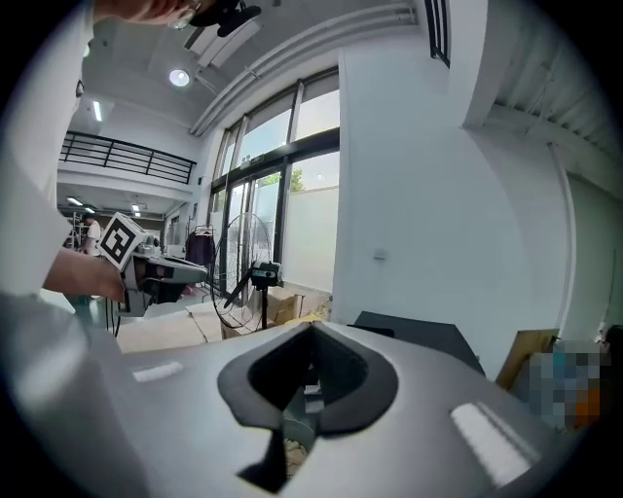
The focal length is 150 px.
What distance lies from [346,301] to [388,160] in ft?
3.87

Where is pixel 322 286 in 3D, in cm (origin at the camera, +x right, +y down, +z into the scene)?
(11.8, 37.9, 158.4)

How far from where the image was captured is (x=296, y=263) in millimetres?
1785

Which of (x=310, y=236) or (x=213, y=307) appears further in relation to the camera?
(x=213, y=307)

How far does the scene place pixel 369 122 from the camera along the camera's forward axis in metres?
1.02

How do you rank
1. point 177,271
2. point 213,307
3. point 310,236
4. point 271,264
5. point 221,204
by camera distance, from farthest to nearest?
1. point 221,204
2. point 213,307
3. point 310,236
4. point 271,264
5. point 177,271

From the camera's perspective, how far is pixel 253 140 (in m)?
2.29

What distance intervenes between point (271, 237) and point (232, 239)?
101.1 cm

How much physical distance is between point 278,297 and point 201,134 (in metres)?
5.16

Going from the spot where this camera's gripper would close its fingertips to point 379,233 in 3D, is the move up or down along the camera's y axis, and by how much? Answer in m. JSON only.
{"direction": "up", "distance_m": 0.186}

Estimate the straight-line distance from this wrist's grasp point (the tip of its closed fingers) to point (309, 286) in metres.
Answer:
1.61

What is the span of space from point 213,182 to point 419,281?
4.11 m

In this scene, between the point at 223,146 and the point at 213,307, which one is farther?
the point at 223,146

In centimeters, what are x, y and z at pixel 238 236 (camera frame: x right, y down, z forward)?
(-127.2, -25.9, 238.2)

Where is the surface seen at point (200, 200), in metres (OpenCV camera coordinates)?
(-2.573, -1.177, 2.824)

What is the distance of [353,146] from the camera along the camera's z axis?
1.11 metres

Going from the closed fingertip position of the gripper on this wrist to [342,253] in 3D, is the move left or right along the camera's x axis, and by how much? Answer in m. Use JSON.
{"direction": "right", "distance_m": 0.255}

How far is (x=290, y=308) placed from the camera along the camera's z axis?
4.830 ft

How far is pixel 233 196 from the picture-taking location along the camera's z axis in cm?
253.7

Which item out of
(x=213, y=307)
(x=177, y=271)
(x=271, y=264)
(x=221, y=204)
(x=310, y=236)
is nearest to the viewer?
(x=177, y=271)

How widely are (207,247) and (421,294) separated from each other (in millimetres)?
3384

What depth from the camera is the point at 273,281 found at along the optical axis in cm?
85.8

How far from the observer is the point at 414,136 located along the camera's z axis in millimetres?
846

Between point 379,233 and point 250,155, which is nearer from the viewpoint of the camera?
point 379,233

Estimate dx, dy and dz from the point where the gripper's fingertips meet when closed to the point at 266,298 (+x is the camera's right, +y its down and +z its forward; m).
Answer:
(-0.295, 0.254, 0.826)

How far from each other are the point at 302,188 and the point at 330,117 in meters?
1.02

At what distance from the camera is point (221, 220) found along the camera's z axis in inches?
107.00
